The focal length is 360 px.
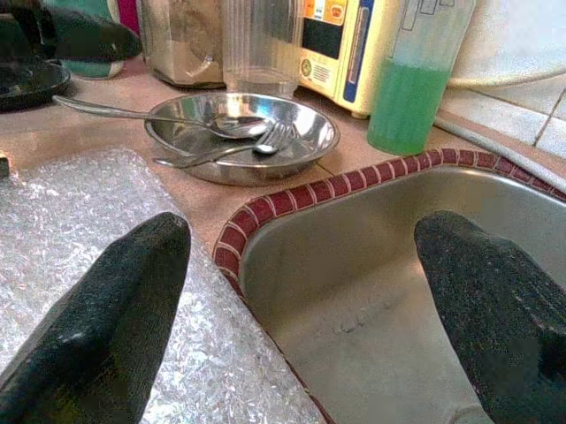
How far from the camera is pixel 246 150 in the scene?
319 mm

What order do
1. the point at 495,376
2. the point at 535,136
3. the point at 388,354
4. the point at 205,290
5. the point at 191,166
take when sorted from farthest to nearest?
1. the point at 535,136
2. the point at 388,354
3. the point at 191,166
4. the point at 205,290
5. the point at 495,376

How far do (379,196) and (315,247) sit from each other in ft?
0.260

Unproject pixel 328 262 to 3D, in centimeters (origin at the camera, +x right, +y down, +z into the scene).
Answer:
(4.4, 5.0, 32.9)

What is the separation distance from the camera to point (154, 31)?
1.398ft

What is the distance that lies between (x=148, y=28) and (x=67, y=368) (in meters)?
0.478

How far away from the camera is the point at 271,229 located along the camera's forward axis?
25.9 centimetres

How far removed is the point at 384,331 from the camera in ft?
1.191

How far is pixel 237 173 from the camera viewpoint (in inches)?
10.14

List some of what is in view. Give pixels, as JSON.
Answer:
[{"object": "fork", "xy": [221, 153]}]

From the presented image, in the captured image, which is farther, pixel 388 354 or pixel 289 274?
pixel 388 354

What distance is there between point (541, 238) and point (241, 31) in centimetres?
37.9

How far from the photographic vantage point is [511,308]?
0.064m

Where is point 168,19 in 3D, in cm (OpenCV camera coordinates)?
(-12.7, -21.5, 39.9)

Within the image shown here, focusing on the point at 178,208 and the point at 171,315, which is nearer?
the point at 171,315

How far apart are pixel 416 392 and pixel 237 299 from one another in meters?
0.245

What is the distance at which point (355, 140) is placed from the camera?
36.4 cm

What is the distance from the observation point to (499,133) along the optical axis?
41.8 centimetres
